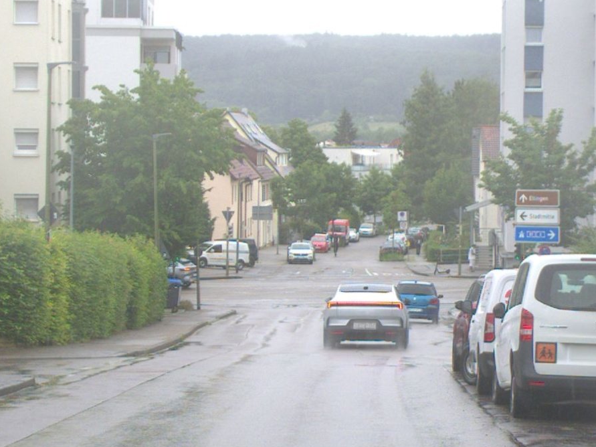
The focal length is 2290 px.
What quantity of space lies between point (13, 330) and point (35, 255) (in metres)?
1.63

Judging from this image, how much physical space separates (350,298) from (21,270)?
30.2 feet

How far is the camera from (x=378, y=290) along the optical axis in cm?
5359

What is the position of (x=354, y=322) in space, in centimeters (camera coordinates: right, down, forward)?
(132, 228, 5298)

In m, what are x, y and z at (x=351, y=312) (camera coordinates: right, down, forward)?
(1.24, 2.04, 53.01)

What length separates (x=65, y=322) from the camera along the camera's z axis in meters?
49.2

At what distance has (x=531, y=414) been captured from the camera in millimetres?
26848

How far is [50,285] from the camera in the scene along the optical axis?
47.7 metres

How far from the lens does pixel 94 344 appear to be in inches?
1991

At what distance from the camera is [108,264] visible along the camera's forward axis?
53.5 m

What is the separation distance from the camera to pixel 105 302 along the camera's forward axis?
53565 mm

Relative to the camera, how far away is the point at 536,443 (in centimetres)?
2592

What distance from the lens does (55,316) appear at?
4846cm

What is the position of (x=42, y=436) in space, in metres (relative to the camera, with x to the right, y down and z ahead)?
(-2.53, 2.10, 22.63)

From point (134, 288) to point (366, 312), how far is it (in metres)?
7.67
